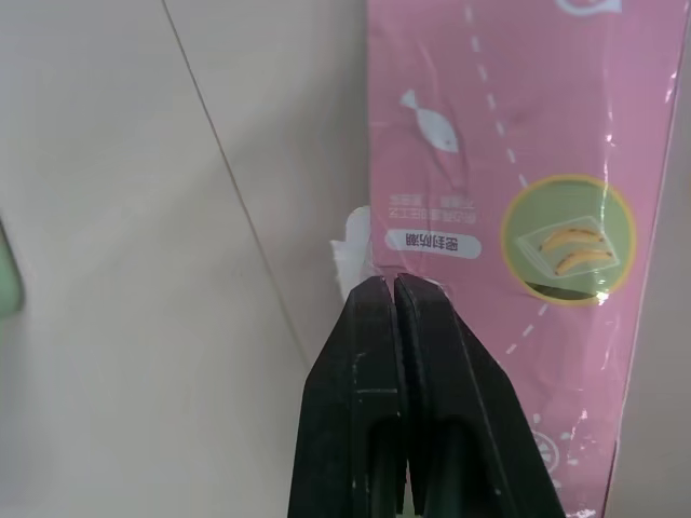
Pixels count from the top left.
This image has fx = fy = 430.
Nearer to camera: pixel (217, 95), or pixel (591, 196)? Pixel (591, 196).
Nearer to camera: pixel (212, 273), or pixel (507, 294)? Pixel (507, 294).
Nearer to camera: pixel (655, 154), or pixel (278, 259)? Pixel (655, 154).
